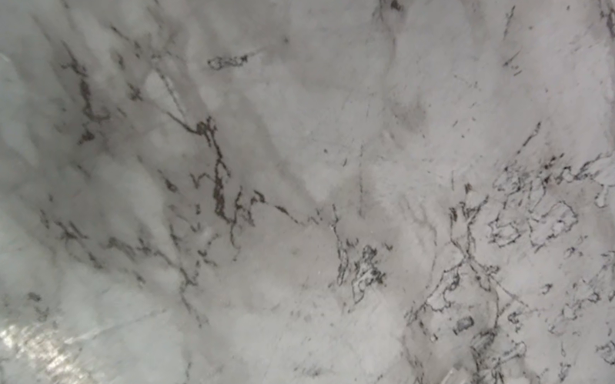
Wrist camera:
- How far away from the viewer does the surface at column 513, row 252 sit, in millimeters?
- 193 mm
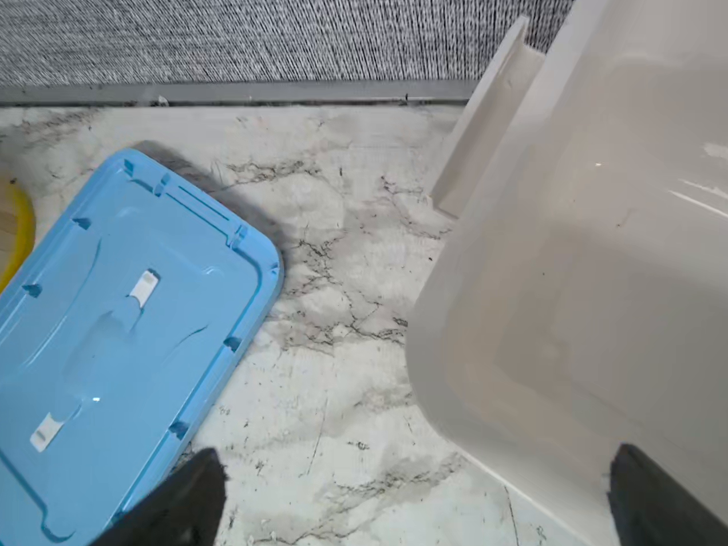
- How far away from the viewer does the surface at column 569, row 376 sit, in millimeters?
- 267 mm
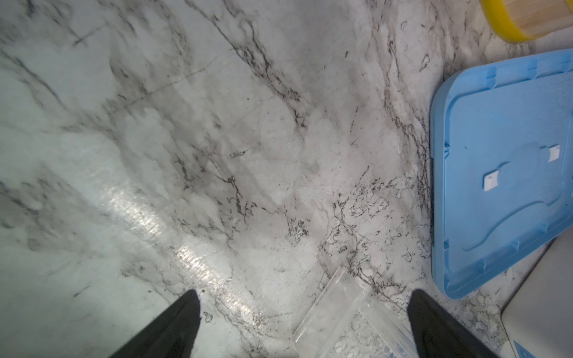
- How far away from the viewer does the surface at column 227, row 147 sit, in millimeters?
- 153 mm
